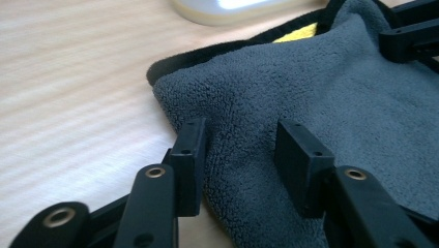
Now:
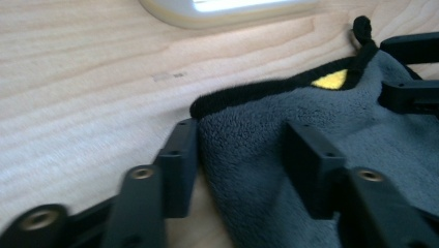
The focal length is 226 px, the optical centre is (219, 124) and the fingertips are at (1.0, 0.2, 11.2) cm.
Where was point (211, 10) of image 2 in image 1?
[236, 7]
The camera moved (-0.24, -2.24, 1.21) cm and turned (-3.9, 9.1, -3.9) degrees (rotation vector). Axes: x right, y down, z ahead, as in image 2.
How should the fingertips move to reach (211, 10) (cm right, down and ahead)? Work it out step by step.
In image 1: (236, 7)
Lens distortion: small
Without the rotation = (236, 7) rotated by (3.9, -9.1, 3.9) degrees = (209, -13)
Parallax in y = -13 - 10 = -23 px
Pixels from centre = -13 - 124 = -137 px
Depth = (focal length * move down - pixels from centre * move ahead) / parallax = (226 * (-2.24) - (-137) * 1.21) / (-23) = (-506.24 - (-165.77)) / (-23) = -340.47 / (-23) = 14.8 cm
Right of the camera = (x - centre x) * depth / focal length = (211 - 219) * 14.8 / 226 = -0.5 cm
Down from the camera = (y - centre y) * depth / focal length = (10 - 124) * 14.8 / 226 = -7.5 cm
Offset = (right, down, depth) - fingertips = (-0.5, -7.5, 14.8) - (1.0, 0.2, 11.2) = (-1.5, -7.7, 3.6) cm
Between the fingers? no
